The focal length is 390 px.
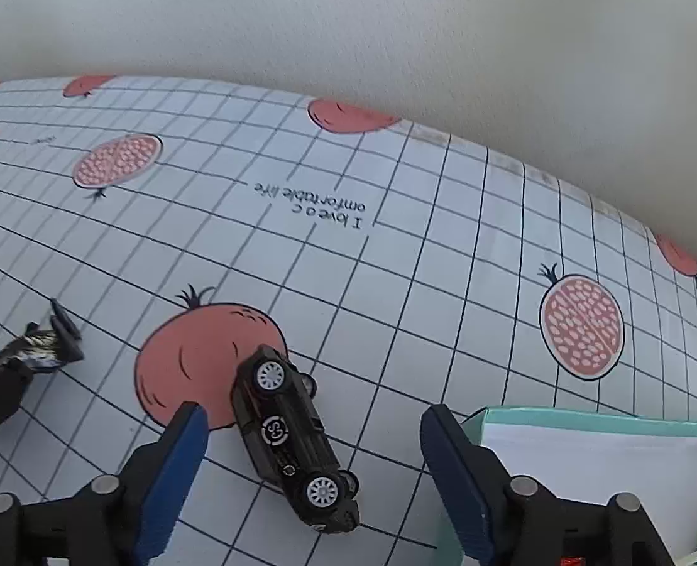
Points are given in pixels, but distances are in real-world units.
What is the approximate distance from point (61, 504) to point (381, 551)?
0.395ft

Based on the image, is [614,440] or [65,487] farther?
[614,440]

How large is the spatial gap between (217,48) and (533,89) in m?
0.270

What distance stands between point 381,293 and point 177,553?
152 mm

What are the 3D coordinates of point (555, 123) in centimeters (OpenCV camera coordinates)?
(17.6, -13.4, 27.2)

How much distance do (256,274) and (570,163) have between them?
0.927 ft

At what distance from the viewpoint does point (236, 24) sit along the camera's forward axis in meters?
0.264

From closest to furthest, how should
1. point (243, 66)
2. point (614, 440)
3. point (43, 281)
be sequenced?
point (614, 440), point (43, 281), point (243, 66)

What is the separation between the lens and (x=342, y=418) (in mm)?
157

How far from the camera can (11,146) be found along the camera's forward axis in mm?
242

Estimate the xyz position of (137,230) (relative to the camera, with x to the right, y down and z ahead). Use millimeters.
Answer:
(-120, -32, 198)

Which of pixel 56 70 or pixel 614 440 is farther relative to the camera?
pixel 56 70

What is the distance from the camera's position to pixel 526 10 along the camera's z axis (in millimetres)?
211

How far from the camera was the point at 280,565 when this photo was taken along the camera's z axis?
4.76 inches

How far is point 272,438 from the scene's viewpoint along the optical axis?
12.1 cm

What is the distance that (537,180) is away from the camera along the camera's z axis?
25.0 cm

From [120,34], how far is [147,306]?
12.76 inches

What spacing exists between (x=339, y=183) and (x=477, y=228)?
8.6 centimetres

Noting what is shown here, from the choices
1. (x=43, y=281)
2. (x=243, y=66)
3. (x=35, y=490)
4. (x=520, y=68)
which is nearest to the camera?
(x=35, y=490)

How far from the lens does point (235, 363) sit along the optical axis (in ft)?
0.537

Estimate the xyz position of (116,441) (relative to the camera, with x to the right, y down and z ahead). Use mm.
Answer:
(-101, 70, 138)

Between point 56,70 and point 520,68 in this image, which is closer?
point 520,68

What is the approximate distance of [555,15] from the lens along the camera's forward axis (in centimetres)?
20.6
